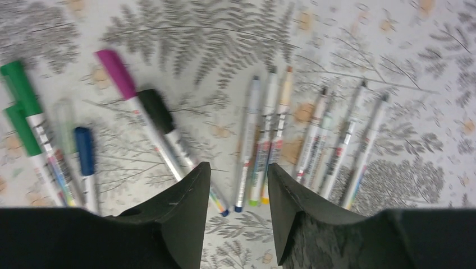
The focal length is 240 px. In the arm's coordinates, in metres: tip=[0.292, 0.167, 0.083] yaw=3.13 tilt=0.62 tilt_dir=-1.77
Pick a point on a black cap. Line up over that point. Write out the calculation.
Black cap: at (151, 99)
Spot straight below the gripper: (228, 134)
Error right in the picture ≈ -0.064 m
Error up in the picture ≈ 0.035 m
Picture right, in the arm's axes = (cos(yaw), sin(yaw)) = (cos(3.13), sin(3.13)) = (-1.000, 0.012)
Picture up, in the arm's axes = (-sin(yaw), cos(yaw)) = (-0.012, -1.000)
Move = error right × picture right + error up × picture up = -0.064 × (-1.000, 0.012) + 0.035 × (-0.012, -1.000) = (0.064, -0.036) m
Goal = tip + move = (0.292, 0.167) + (0.064, -0.036) = (0.356, 0.131) m
Length of the move = √(0.064² + (-0.036)²) = 0.073 m
Lined up before moving (within 0.02 m)? 0.073 ≥ 0.02, so no
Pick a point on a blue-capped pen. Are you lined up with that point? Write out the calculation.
Blue-capped pen: at (83, 134)
Spot straight below the gripper: (228, 134)
Error right in the picture ≈ -0.121 m
Error up in the picture ≈ 0.009 m
Picture right, in the arm's axes = (cos(yaw), sin(yaw)) = (cos(3.13), sin(3.13)) = (-1.000, 0.012)
Picture up, in the arm's axes = (-sin(yaw), cos(yaw)) = (-0.012, -1.000)
Move = error right × picture right + error up × picture up = -0.121 × (-1.000, 0.012) + 0.009 × (-0.012, -1.000) = (0.121, -0.010) m
Goal = tip + move = (0.292, 0.167) + (0.121, -0.010) = (0.413, 0.157) m
Length of the move = √(0.121² + (-0.010)²) = 0.121 m
Lined up (within 0.02 m)? 0.121 ≥ 0.02, so no
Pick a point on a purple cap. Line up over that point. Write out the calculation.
Purple cap: at (108, 56)
Spot straight below the gripper: (228, 134)
Error right in the picture ≈ -0.093 m
Error up in the picture ≈ 0.070 m
Picture right, in the arm's axes = (cos(yaw), sin(yaw)) = (cos(3.13), sin(3.13)) = (-1.000, 0.012)
Picture up, in the arm's axes = (-sin(yaw), cos(yaw)) = (-0.012, -1.000)
Move = error right × picture right + error up × picture up = -0.093 × (-1.000, 0.012) + 0.070 × (-0.012, -1.000) = (0.092, -0.071) m
Goal = tip + move = (0.292, 0.167) + (0.092, -0.071) = (0.384, 0.096) m
Length of the move = √(0.092² + (-0.071)²) = 0.116 m
Lined up before moving (within 0.02 m)? 0.116 ≥ 0.02, so no
